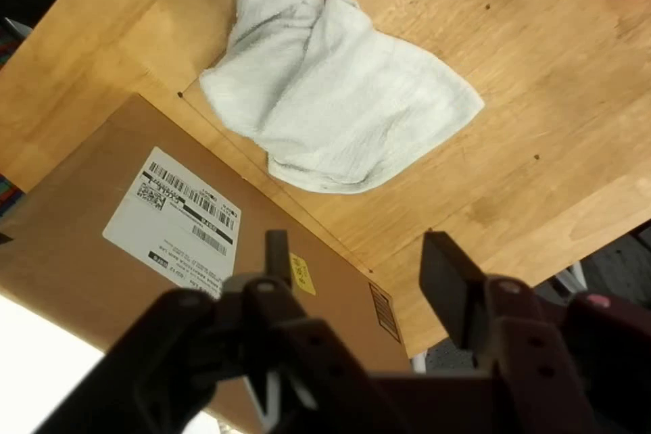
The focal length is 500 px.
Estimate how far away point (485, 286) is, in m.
0.127
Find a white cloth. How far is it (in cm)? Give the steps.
Location: (341, 98)
Edges: (237, 18), (411, 163)
Size in pixels = √((411 - 237)² + (163 - 18)²) = 226 px
Real size ≈ 23.3 cm
Distance = focal length × real size / size in pixels = 500 × 23.3 / 226 = 51.5 cm
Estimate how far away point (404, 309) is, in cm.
62.9
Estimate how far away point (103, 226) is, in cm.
33.3
